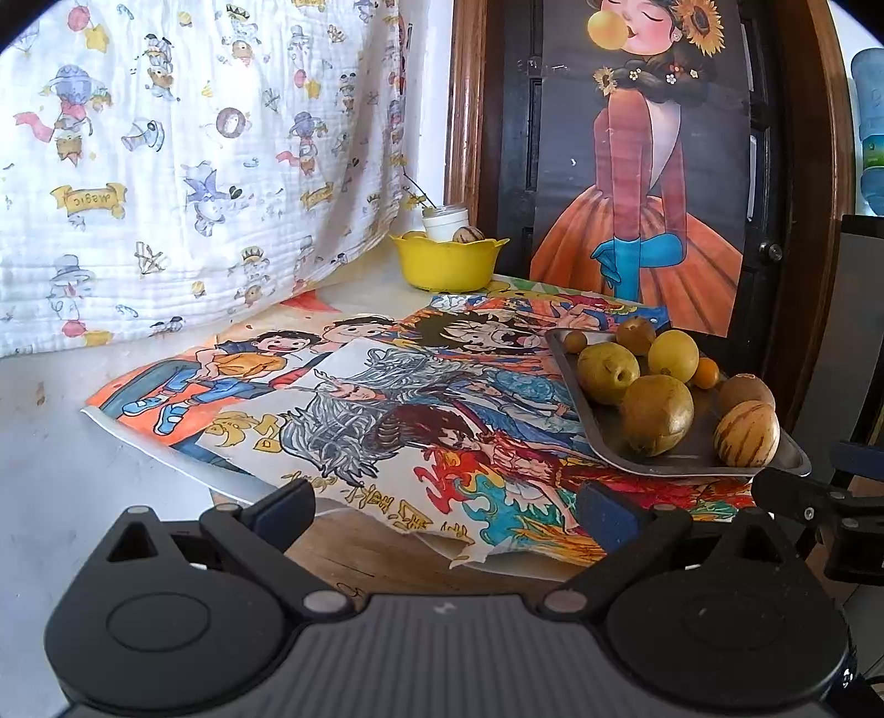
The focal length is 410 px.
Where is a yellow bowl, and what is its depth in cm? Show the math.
Pixel: (431, 265)
Edge pixels: (399, 259), (494, 267)
Size in pixels = √((494 - 399)² + (267 - 259)²) = 95 px
Real size ≈ 16.8 cm
Depth = focal length × real size / size in pixels = 410 × 16.8 / 95 = 72.5 cm
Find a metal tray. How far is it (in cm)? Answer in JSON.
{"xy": [695, 457], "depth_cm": 25.6}
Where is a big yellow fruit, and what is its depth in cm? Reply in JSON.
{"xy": [673, 355], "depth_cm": 35.0}
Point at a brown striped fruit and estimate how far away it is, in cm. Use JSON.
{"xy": [747, 434], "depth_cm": 22.8}
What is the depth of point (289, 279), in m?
0.474
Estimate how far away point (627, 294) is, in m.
0.997
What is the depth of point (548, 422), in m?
0.303
